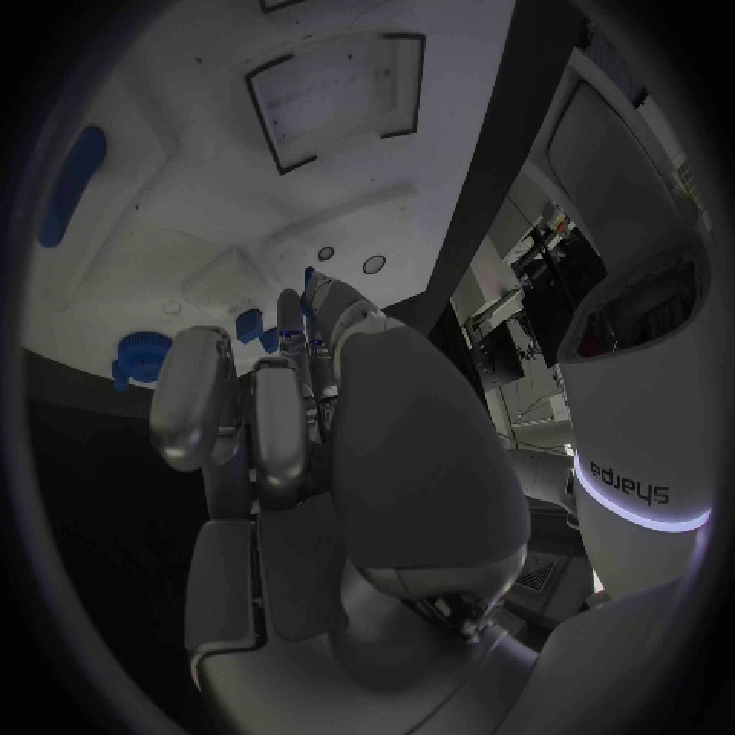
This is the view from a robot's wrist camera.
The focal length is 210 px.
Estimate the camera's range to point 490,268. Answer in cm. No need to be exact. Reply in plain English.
The estimated depth of point 490,268 from the camera is 133 cm.
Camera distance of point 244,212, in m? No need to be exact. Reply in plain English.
The estimated depth of point 244,212 from the camera is 0.09 m.
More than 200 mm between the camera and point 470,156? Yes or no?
No
